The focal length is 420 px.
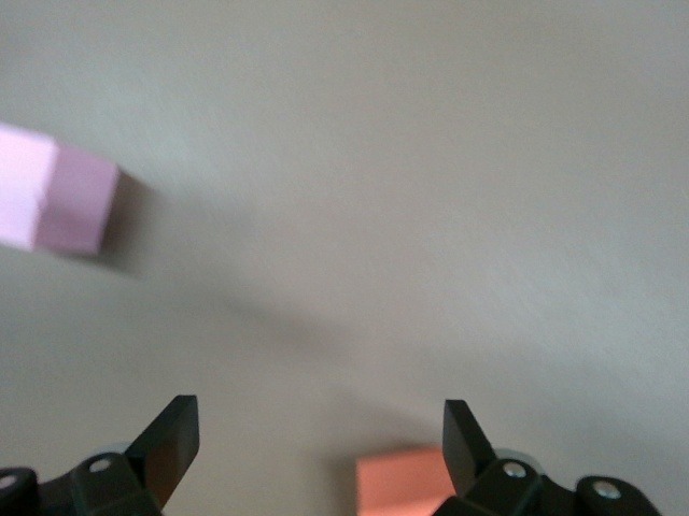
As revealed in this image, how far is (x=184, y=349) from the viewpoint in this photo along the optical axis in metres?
0.288

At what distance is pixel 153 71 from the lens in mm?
287

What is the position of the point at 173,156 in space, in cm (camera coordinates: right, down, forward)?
(-12.0, -7.4, 28.7)

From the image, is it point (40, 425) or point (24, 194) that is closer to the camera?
point (24, 194)

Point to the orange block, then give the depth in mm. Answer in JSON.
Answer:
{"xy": [402, 482], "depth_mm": 256}

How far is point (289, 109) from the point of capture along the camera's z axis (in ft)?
0.934

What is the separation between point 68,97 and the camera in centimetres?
28.9

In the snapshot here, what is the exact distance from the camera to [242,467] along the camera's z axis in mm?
288

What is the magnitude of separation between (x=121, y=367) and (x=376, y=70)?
0.889ft

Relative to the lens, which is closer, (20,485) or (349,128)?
(20,485)

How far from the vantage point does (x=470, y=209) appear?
0.281m

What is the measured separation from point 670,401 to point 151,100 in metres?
0.409

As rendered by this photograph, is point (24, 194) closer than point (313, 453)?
Yes

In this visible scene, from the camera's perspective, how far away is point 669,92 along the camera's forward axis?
27.6cm

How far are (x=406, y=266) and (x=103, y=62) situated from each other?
0.254 metres

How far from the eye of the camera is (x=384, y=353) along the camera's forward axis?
284 mm

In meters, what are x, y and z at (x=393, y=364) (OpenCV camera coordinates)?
(0.031, 0.070, 0.284)

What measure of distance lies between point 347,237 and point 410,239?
4.3cm
